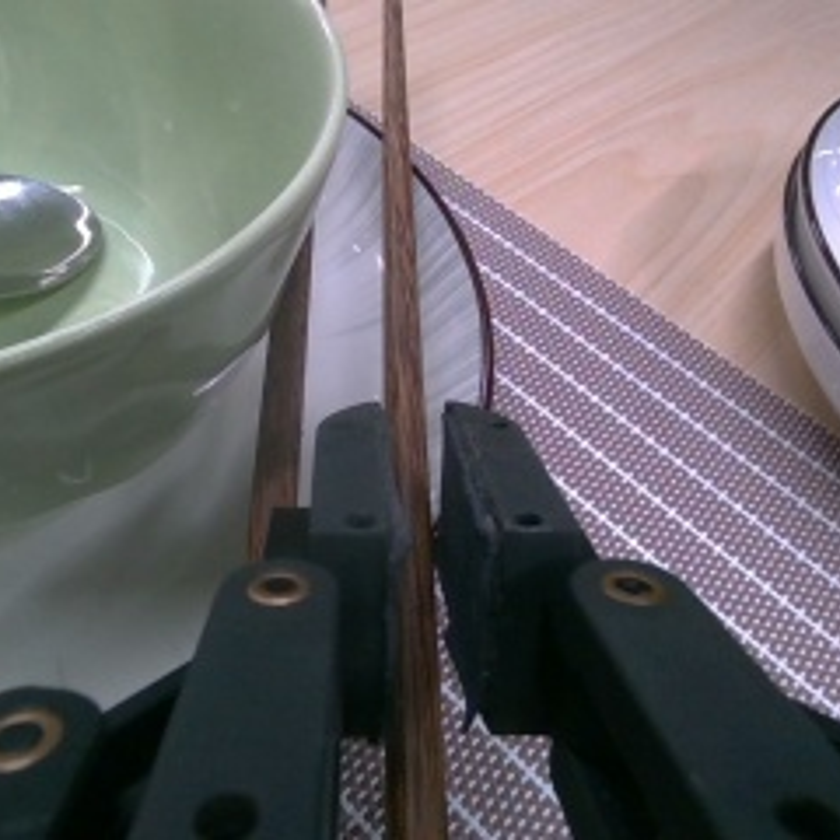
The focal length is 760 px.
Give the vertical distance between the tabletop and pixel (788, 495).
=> It's 0 mm up.
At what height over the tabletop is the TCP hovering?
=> The tips are 38 mm up.
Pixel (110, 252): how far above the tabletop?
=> It's 16 mm up.
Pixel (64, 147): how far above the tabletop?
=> It's 28 mm up.
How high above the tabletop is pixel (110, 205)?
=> It's 20 mm up.
